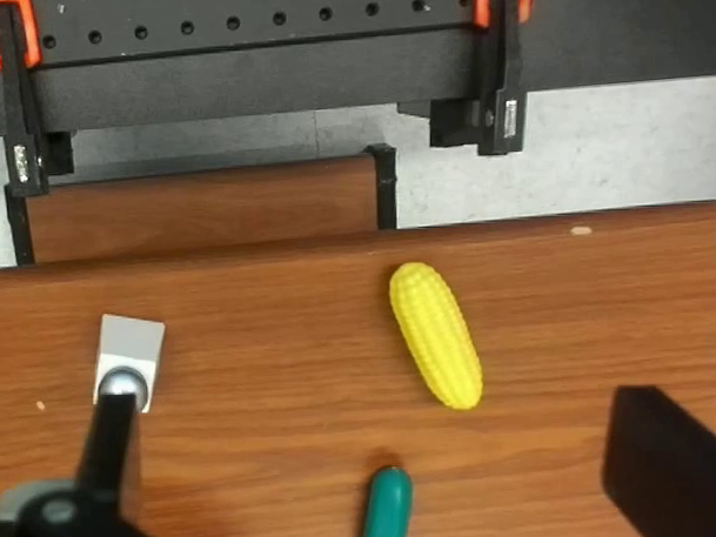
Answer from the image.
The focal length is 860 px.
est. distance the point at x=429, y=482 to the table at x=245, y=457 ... 11.5 centimeters
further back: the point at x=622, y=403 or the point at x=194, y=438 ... The point at x=194, y=438
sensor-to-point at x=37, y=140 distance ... 44.4 centimeters
